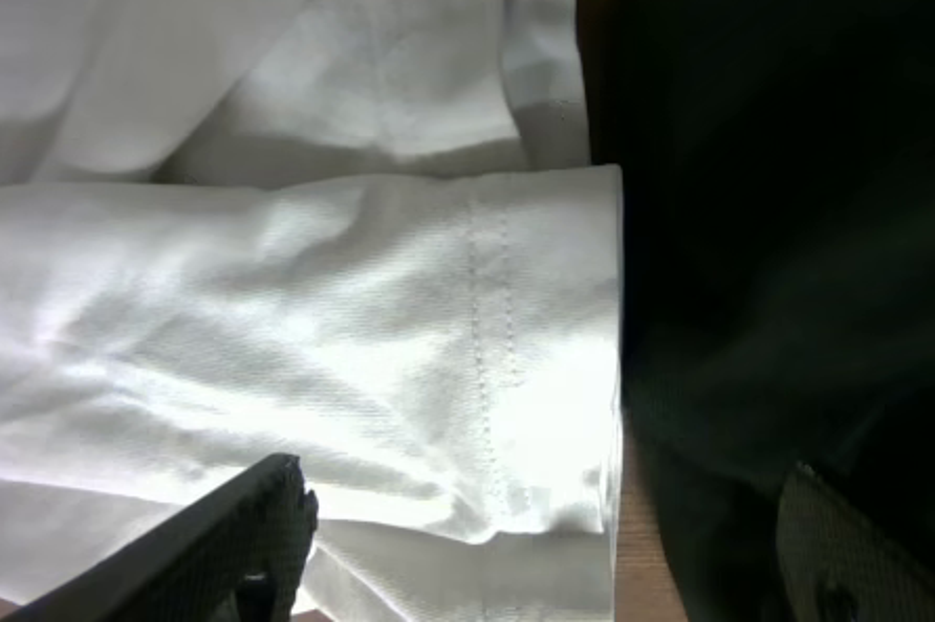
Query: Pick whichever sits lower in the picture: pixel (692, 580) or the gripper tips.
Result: pixel (692, 580)
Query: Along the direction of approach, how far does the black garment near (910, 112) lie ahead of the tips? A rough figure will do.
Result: 0.03 m
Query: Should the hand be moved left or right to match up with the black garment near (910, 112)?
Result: right
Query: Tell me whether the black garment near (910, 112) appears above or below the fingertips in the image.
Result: above
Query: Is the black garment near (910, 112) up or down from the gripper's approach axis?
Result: up
